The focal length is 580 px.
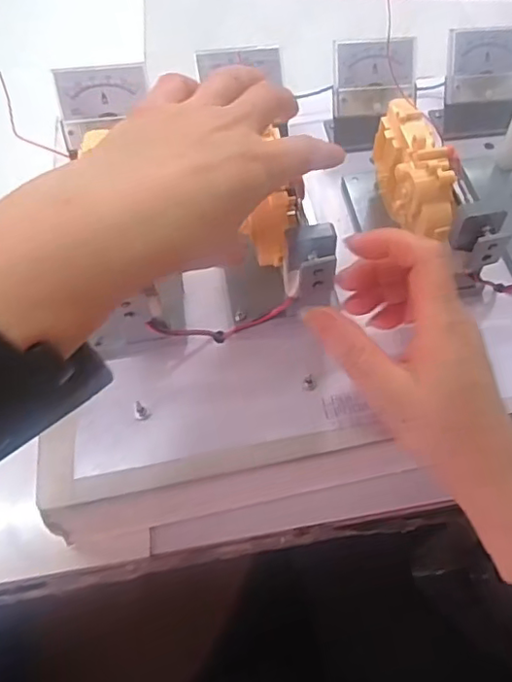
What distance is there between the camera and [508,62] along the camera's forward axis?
16.33 inches

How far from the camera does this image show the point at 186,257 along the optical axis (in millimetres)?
226

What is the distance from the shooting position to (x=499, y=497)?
0.274 metres

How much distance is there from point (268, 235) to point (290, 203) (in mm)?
22

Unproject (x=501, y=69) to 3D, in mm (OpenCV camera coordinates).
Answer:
(196, -218, 417)

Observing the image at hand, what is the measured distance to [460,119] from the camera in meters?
0.433

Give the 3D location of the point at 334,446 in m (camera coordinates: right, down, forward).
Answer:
(0.048, 0.057, 0.340)

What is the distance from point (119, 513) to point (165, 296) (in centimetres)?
12.7

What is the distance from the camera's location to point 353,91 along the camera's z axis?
41.3cm

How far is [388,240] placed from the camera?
0.929 ft

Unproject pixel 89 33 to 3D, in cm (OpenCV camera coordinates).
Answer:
(-19.0, -36.5, 66.3)

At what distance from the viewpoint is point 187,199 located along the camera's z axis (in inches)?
8.68

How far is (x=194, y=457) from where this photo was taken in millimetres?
342

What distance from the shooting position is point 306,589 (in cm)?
53.6
